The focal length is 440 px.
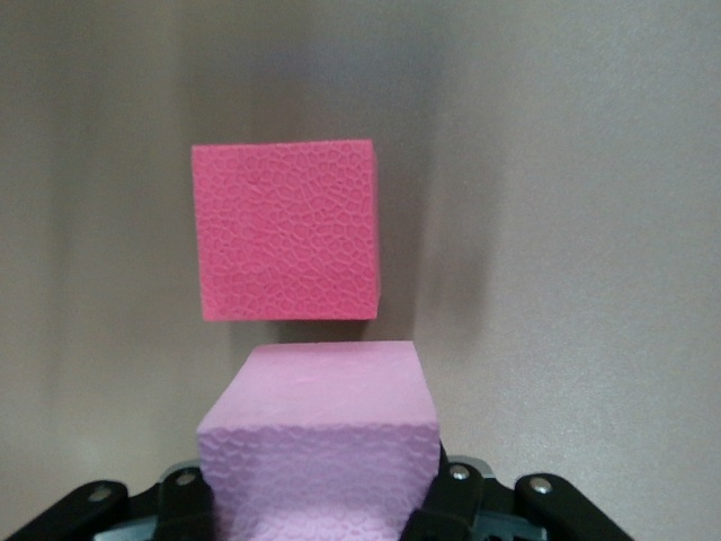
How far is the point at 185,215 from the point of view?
0.227 metres

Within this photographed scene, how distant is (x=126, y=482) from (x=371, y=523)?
0.655ft

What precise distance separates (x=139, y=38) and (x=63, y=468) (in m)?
0.246

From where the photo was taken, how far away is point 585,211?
0.186 m

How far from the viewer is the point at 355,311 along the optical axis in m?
0.146

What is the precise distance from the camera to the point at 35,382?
0.253 m

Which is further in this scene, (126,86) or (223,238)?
(126,86)

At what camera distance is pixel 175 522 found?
0.294 feet

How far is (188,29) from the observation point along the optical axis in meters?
0.221

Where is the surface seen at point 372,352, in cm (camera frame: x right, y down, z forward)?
(0.3, 2.9, 15.6)

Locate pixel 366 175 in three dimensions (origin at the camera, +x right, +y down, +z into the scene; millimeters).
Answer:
(1, -32, 144)

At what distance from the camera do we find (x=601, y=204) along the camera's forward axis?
18.5 cm

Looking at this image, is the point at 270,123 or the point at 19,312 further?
the point at 19,312

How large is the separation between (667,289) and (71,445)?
32.0cm

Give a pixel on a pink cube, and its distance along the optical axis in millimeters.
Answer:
[319,451], 105 millimeters

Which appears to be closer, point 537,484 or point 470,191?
point 537,484

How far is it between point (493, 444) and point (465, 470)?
97 millimetres

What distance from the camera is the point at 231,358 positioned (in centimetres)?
22.7
